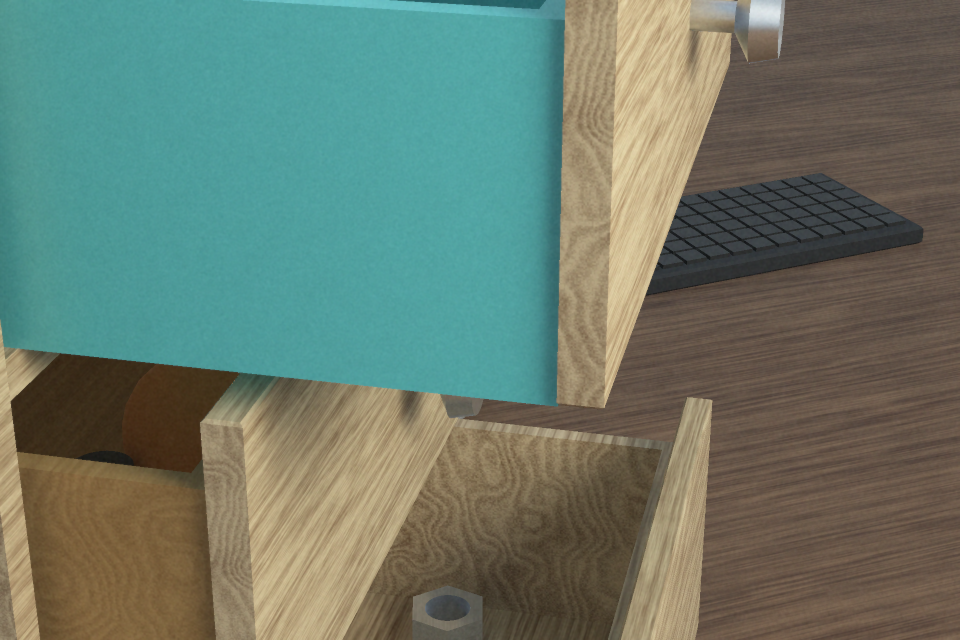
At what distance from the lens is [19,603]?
19.08 inches

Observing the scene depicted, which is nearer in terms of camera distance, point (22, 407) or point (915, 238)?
point (22, 407)

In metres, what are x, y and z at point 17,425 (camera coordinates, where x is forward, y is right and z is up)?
(0.712, -0.188, -0.043)

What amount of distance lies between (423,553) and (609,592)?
90 mm

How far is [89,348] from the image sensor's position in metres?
0.47

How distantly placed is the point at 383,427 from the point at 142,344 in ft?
0.52

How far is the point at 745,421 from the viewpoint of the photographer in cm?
103.9

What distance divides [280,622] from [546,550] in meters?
0.32

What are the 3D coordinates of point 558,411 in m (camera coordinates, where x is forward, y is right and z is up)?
(1.050, 0.047, -0.055)

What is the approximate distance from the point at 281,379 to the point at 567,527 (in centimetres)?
33.9

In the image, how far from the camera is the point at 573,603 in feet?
2.69

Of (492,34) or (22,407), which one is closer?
(492,34)

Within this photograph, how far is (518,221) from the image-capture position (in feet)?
1.38

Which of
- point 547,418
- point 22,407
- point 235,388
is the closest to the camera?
point 235,388

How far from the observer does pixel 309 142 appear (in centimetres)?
42.6

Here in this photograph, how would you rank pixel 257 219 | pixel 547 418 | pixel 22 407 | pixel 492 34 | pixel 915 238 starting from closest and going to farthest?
1. pixel 492 34
2. pixel 257 219
3. pixel 22 407
4. pixel 547 418
5. pixel 915 238

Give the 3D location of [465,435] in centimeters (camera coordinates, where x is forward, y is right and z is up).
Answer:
(79.7, -0.7, -5.3)

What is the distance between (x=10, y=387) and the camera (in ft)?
1.53

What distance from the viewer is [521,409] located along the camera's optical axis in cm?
105.2

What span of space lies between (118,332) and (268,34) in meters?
0.10

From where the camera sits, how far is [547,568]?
2.679ft

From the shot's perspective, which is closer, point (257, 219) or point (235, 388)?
point (257, 219)

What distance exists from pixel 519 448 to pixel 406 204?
0.38m
